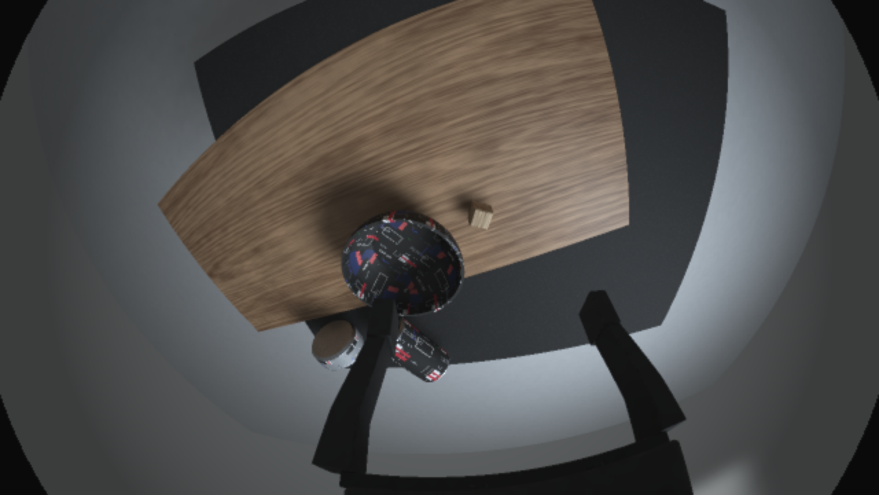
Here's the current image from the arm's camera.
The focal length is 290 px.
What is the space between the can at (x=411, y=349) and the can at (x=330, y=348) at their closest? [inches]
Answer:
Approximately 0.8 inches.
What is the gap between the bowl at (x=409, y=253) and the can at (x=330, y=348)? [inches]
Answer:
Approximately 3.8 inches.
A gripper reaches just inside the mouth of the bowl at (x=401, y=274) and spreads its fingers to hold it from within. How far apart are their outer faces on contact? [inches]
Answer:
Approximately 5.3 inches.
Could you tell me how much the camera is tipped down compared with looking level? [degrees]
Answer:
Approximately 56°.
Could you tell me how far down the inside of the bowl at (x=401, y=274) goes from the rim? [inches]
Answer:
Approximately 2.1 inches.
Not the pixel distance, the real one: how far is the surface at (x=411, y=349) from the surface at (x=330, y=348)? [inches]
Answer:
Approximately 5.0 inches.
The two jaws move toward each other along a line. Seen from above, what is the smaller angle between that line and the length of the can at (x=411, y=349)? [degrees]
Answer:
Approximately 53°.
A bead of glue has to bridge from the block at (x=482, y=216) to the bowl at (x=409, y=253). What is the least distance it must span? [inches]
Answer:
Approximately 0.9 inches.
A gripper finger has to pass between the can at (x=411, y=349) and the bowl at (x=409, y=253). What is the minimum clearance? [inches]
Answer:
Approximately 2.0 inches.
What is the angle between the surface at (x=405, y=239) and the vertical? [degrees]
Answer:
Approximately 90°.
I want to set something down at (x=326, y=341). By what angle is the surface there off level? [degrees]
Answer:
Approximately 90°.
